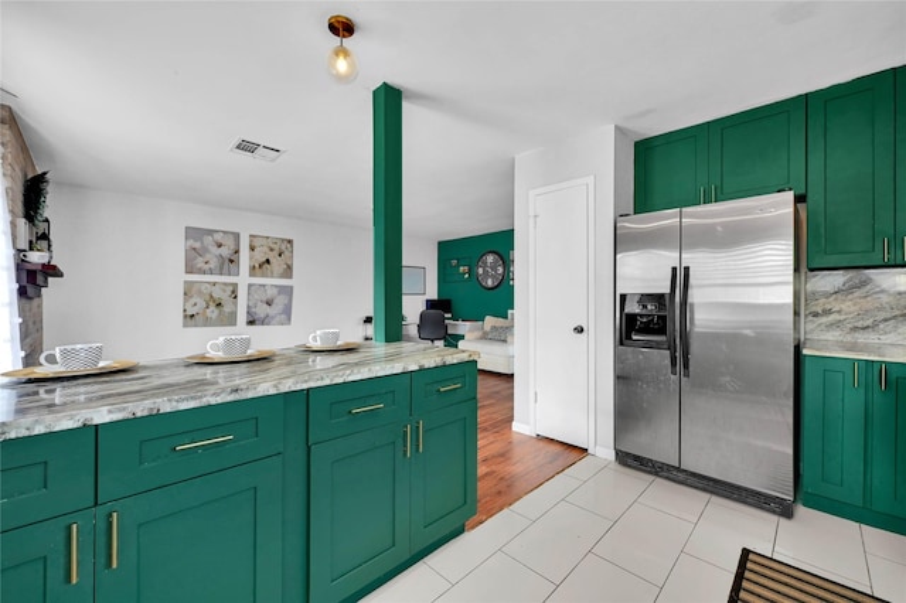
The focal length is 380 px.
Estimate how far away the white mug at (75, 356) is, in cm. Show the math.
Endpoints: (39, 359), (102, 354)
Real size ~ 21.0 cm
Size in pixels = sqrt((102 - 39)**2 + (359 - 354)**2) = 63 px
Distance = focal length * real size / size in pixels = 380 * 21.0 / 63 = 126.7 cm
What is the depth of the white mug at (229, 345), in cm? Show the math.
Endpoints: (206, 345), (251, 345)
Real size ~ 18.3 cm
Size in pixels = 251 - 206 = 45 px
Distance = focal length * real size / size in pixels = 380 * 18.3 / 45 = 154.5 cm
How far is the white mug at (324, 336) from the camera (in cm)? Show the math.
Endpoints: (308, 338), (339, 338)
Real size ~ 16.0 cm
Size in pixels = 339 - 308 = 31 px
Distance = focal length * real size / size in pixels = 380 * 16.0 / 31 = 196.1 cm
